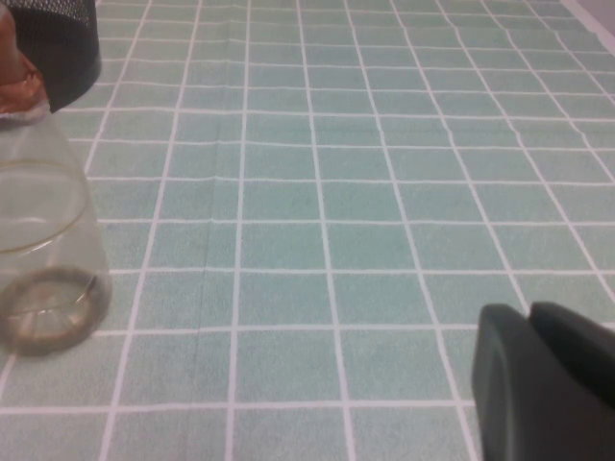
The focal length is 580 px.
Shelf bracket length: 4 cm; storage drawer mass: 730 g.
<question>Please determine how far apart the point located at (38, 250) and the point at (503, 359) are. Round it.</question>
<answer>20 cm.</answer>
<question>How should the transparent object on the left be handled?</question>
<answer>Gently, with a light but secure grip</answer>
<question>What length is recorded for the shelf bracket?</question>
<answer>The recorded length of the shelf bracket is 4 cm.</answer>
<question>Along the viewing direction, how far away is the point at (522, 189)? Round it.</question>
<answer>38 cm.</answer>
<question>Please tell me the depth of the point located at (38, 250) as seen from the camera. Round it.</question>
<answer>24 cm.</answer>
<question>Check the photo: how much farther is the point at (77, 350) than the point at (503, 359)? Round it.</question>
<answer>17 cm.</answer>
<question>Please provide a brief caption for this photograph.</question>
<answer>Tabletop with a grid of pale lines</answer>
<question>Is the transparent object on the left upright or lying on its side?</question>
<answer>The transparent object is upright.</answer>
